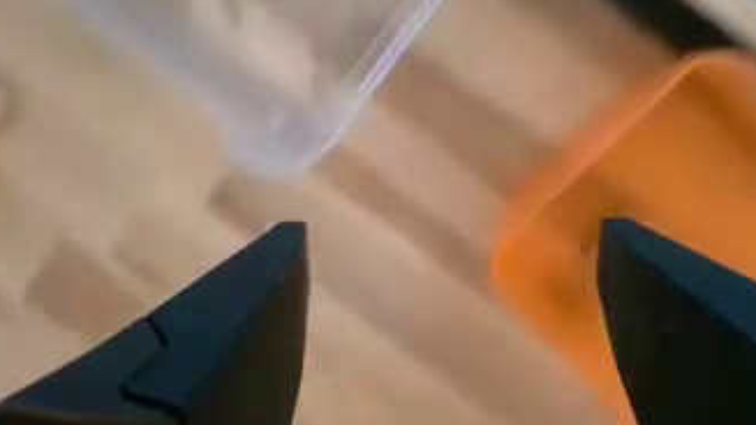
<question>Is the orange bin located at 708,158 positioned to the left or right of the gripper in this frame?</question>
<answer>right</answer>
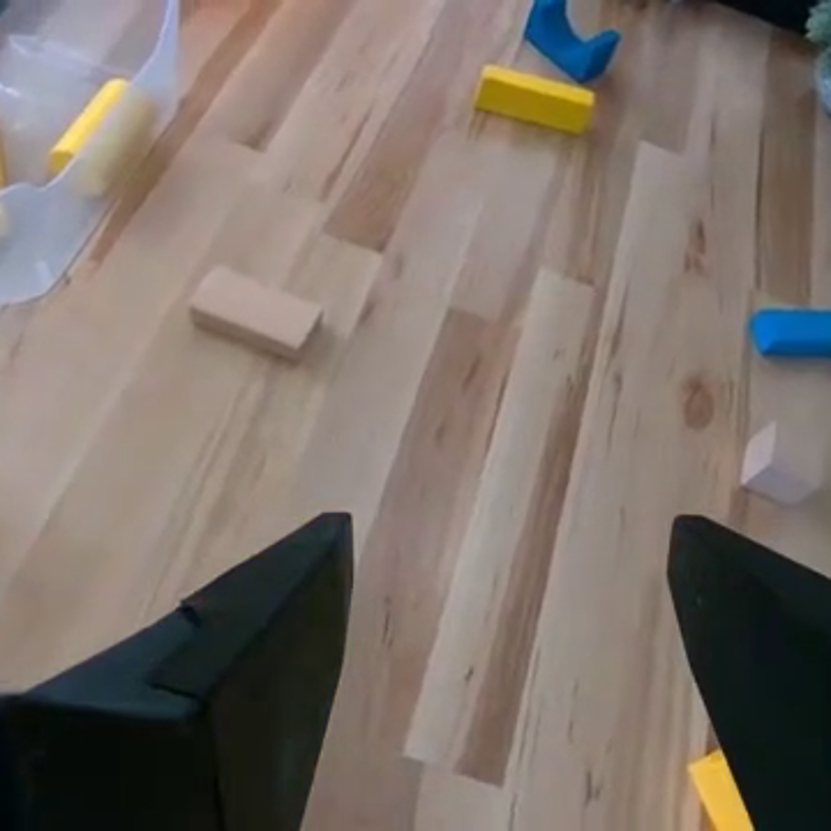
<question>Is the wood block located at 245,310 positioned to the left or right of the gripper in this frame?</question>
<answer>left</answer>
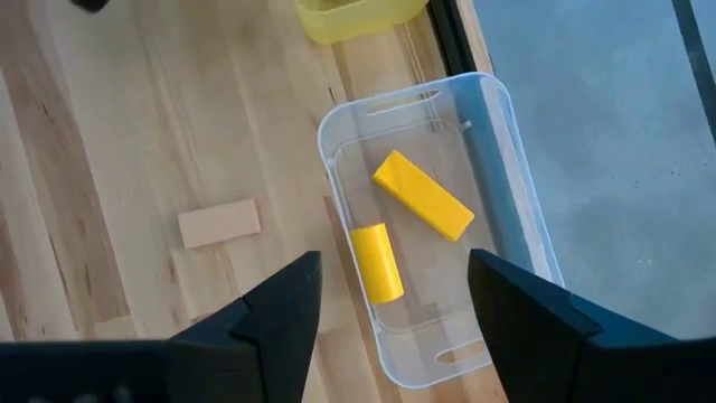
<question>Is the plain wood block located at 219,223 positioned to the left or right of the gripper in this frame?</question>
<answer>left</answer>
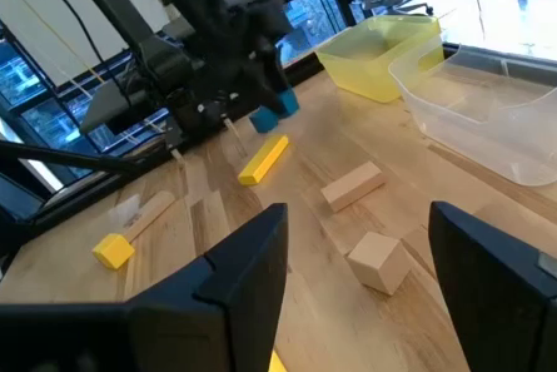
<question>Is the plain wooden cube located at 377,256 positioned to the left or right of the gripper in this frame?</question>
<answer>right</answer>
